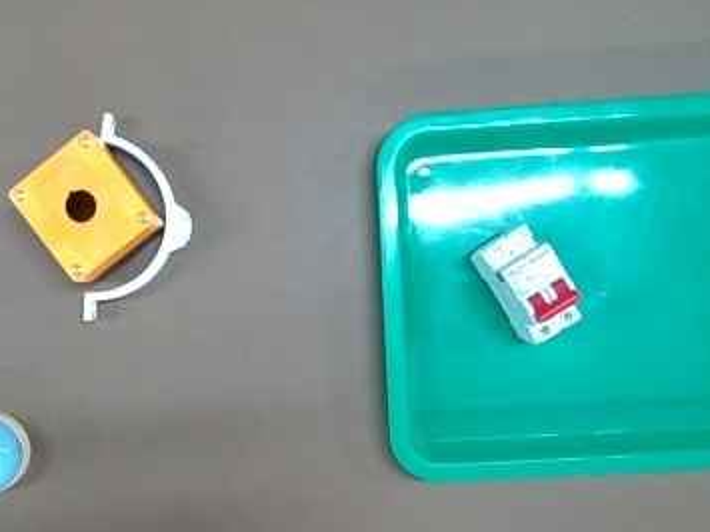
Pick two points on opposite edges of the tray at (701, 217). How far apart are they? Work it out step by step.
True size: about 26.2 cm
Opposite edges: (616, 100), (635, 470)
Apparent size = sqrt((635 - 616)^2 + (470 - 100)^2) = 370 px
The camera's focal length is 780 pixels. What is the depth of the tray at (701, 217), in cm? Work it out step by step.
Depth = focal length * true size / apparent size = 780 * 26.2 / 370 = 55.2 cm
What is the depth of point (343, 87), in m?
0.564
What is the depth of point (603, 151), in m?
0.558
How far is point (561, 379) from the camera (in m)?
0.579
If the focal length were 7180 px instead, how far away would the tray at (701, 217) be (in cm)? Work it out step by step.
Depth = focal length * true size / apparent size = 7180 * 26.2 / 370 = 508.4 cm
